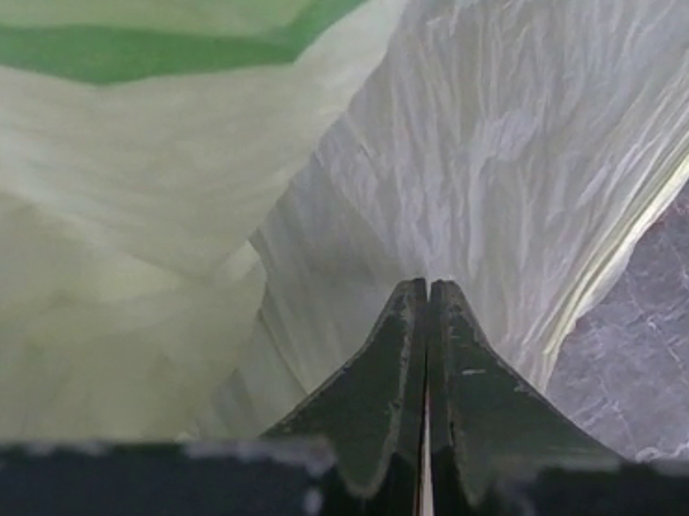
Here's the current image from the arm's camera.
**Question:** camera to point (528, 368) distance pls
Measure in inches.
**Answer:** ~6.8 inches

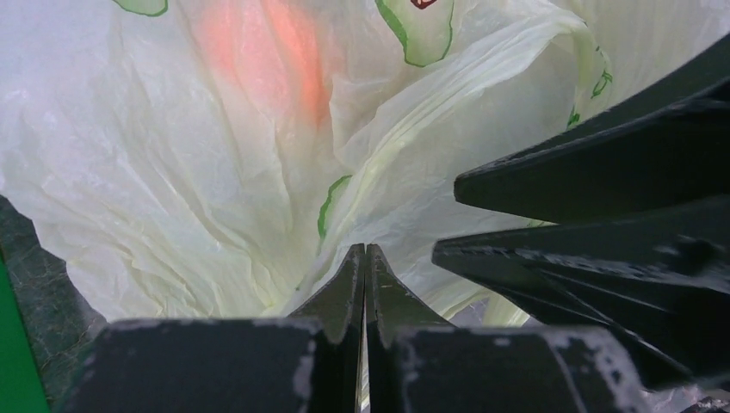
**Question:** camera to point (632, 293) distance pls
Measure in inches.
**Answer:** ~3.8 inches

